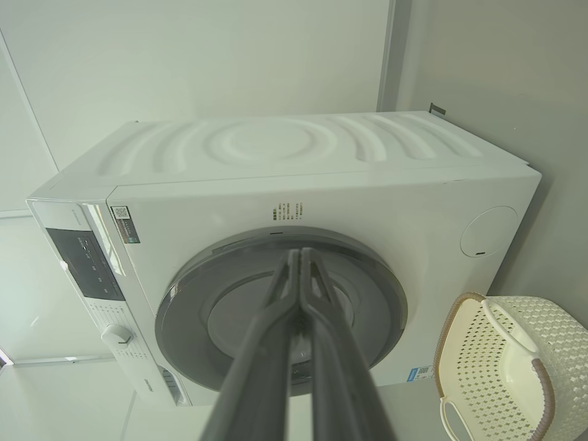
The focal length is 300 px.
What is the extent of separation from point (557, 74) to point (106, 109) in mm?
975

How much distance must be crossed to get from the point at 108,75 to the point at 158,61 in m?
0.137

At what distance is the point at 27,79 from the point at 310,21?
74.5 centimetres

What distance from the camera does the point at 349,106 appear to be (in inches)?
34.60

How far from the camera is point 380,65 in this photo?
827 millimetres

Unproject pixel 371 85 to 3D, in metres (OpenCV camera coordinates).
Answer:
(0.219, -0.382, 0.850)

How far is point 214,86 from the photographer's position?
82.7cm

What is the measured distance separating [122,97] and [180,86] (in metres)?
0.161

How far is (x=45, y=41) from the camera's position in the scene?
2.418 ft

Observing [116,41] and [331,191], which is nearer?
[331,191]

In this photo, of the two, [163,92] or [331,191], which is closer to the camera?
[331,191]

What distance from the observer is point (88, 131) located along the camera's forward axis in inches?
33.81

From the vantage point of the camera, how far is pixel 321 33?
77.6 cm

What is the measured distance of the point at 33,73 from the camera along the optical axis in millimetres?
770

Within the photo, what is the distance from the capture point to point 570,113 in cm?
35.0

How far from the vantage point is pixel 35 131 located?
0.841m

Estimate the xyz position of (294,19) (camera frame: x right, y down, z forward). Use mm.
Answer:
(0, -505, 756)

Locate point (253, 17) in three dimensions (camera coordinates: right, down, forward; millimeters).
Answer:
(-102, -506, 750)

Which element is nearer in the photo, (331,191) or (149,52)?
(331,191)

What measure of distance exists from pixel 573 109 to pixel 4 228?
1.436 metres

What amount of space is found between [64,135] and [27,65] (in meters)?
0.184
